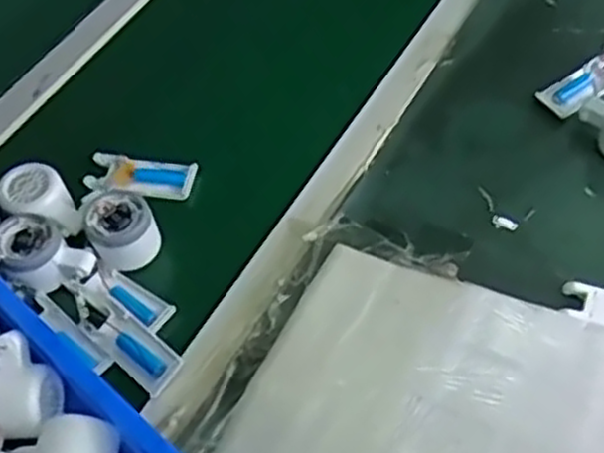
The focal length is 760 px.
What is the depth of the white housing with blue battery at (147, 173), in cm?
75.1
